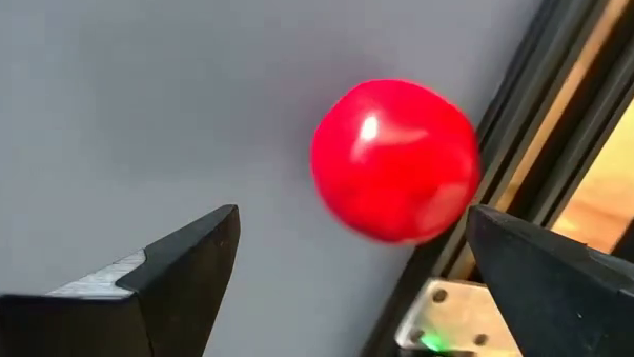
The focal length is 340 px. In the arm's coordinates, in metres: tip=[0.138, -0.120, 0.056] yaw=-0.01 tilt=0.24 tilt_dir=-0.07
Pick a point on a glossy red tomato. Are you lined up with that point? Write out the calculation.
Glossy red tomato: at (395, 156)
Where the gripper would land: (343, 190)
Gap right in the image ≈ 0.020 m
Gap up in the image ≈ 0.014 m
Image right, in the arm's axes = (cos(yaw), sin(yaw)) = (cos(-0.01), sin(-0.01)) = (1.000, -0.010)
Image up, in the arm's axes = (-sin(yaw), cos(yaw)) = (0.010, 1.000)
Move = gap right × image right + gap up × image up = 0.020 × (1.000, -0.010) + 0.014 × (0.010, 1.000) = (0.020, 0.014) m
Goal = tip + move = (0.138, -0.120) + (0.020, 0.014) = (0.158, -0.106) m
Length of the move = √(0.020² + 0.014²) = 0.024 m
Lined up (within 0.02 m)? 0.024 ≥ 0.02, so no
